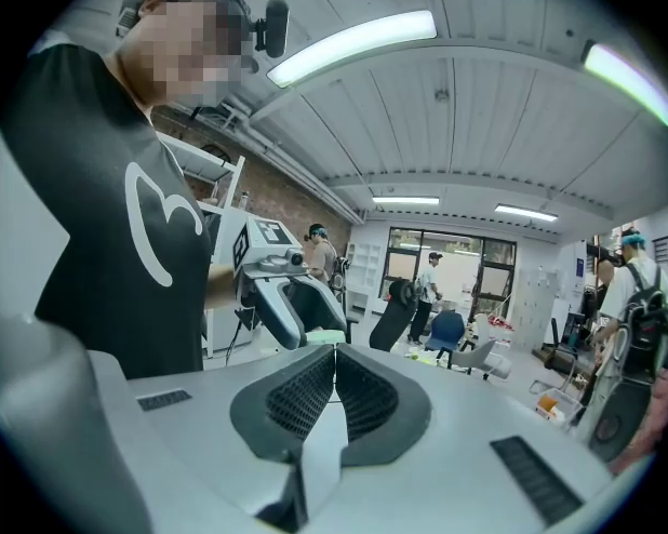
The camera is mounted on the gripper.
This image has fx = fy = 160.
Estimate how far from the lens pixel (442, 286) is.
The depth is 3.51 meters.
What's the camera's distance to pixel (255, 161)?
Roughly 2.02 meters.
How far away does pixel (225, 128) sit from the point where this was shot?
Looks like 1.37 meters.
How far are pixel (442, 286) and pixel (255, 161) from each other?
Straight line: 4.55 meters.
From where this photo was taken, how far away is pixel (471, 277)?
Pixel (471, 277) sits about 3.16 meters away.
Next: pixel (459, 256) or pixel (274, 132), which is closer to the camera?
Going with pixel (274, 132).
